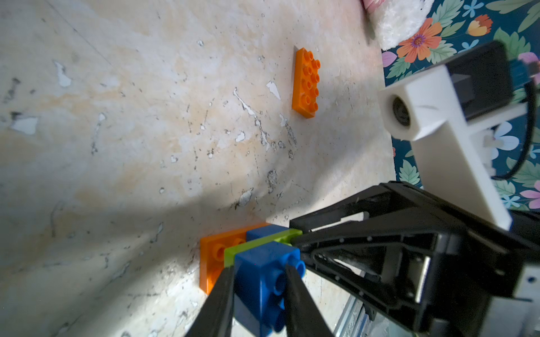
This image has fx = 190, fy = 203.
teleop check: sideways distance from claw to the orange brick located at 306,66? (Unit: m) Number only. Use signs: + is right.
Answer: 0.044
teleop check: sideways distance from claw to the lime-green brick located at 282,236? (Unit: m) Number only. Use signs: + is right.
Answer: 0.013
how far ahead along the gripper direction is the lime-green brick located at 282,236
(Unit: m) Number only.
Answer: 0.023
